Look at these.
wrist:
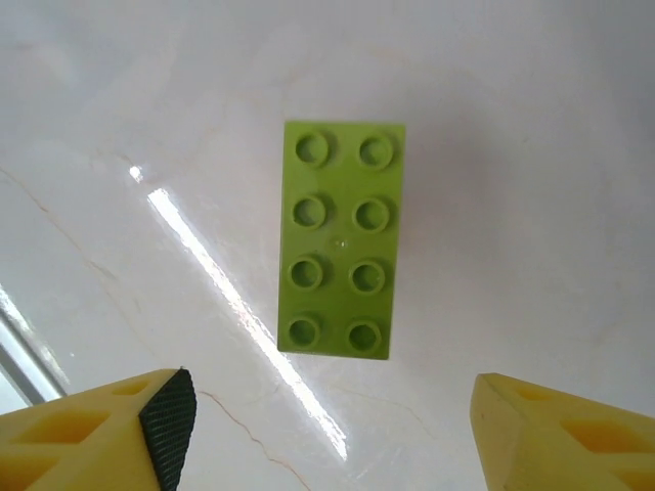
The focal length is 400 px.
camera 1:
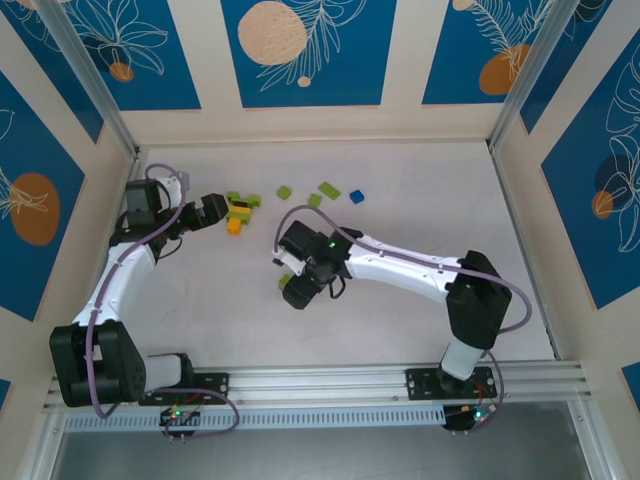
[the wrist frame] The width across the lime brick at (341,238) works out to 31 millimeters.
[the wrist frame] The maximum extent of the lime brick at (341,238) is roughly 62 millimeters.
